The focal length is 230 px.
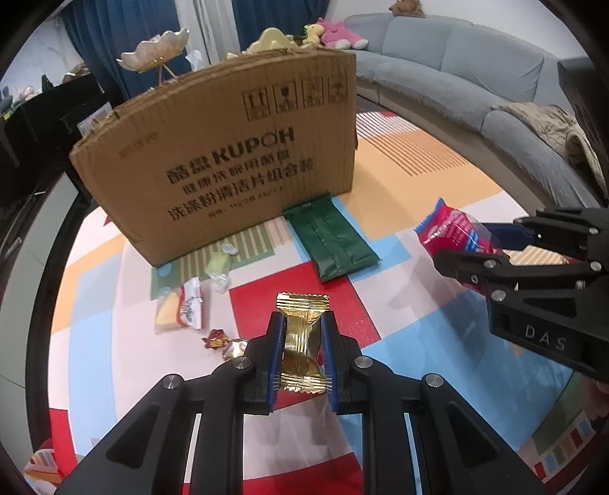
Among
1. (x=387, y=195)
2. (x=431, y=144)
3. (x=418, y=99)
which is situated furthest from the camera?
(x=418, y=99)

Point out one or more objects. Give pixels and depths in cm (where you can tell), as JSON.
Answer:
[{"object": "cardboard box", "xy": [236, 160], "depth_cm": 16.5}, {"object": "pale green sweet", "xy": [219, 266], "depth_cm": 19.4}, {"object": "green pouch", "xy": [335, 243], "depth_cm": 19.7}, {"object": "gold wrapped candy", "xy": [302, 342], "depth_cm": 11.5}, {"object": "grey sofa", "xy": [437, 64]}, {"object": "clear wrapper", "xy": [178, 308]}]

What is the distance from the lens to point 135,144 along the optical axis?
0.116 meters

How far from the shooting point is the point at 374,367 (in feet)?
0.245

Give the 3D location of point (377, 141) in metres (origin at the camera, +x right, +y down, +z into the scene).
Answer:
(0.118, -0.184, 0.319)

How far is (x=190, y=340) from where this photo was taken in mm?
168

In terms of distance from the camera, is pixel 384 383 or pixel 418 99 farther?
pixel 418 99

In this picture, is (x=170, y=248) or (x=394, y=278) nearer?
(x=394, y=278)

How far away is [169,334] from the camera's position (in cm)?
17.2

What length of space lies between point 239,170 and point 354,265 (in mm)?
120

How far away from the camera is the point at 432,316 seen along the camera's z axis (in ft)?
0.517

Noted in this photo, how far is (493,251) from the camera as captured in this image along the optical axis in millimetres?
110

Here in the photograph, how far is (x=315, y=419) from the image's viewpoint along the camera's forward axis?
127 millimetres

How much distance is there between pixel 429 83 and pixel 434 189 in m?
0.844

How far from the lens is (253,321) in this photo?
174 mm

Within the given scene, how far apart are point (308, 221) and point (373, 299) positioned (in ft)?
0.305

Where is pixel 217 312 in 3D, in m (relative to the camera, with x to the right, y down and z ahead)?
(-0.069, 0.044, 0.181)

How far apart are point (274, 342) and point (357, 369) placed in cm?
3.7
